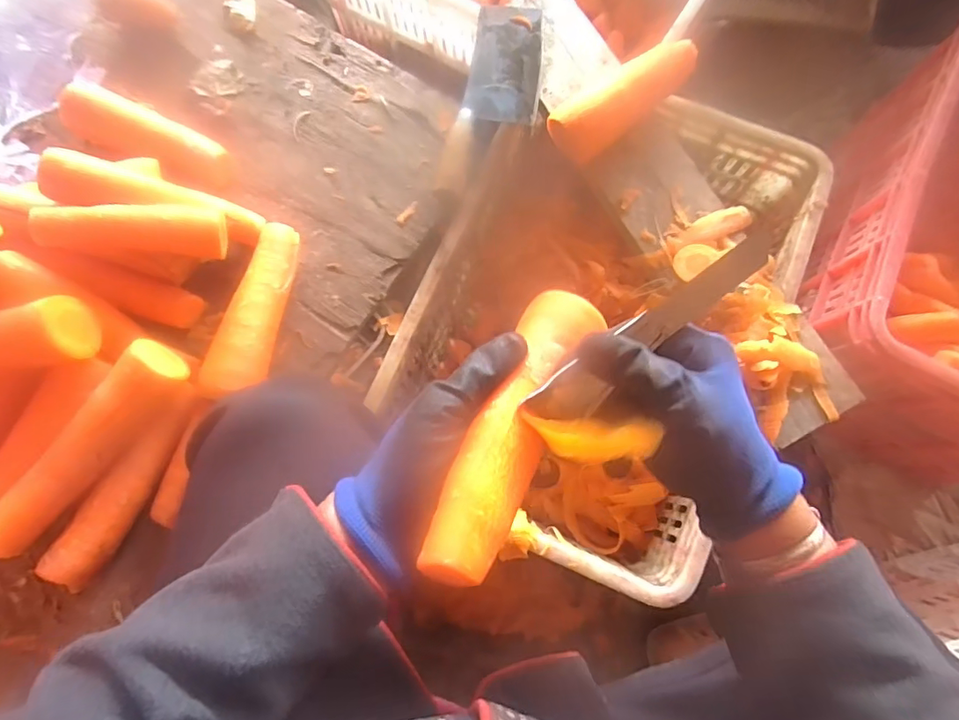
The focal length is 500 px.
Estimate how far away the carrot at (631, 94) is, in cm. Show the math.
Edge pixels: (557, 148), (695, 45)
Actual span ≈ 17.4 cm
Span in the image = sqrt((695 - 557)^2 + (148 - 45)^2) = 172 px
Depth = focal length * actual span / span in the image = 500 * 17.4 / 172 = 50.6 cm
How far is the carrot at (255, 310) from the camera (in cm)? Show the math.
Edge pixels: (290, 226), (216, 397)
Actual span ≈ 17.9 cm
Span in the image = sqrt((290 - 216)^2 + (397 - 226)^2) = 186 px
Depth = focal length * actual span / span in the image = 500 * 17.9 / 186 = 48.1 cm
